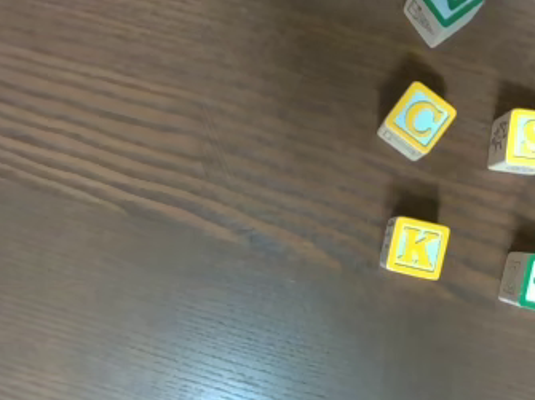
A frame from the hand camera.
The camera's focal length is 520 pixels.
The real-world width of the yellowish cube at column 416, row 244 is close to 33 mm.
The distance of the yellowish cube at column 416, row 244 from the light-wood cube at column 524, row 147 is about 80 mm.
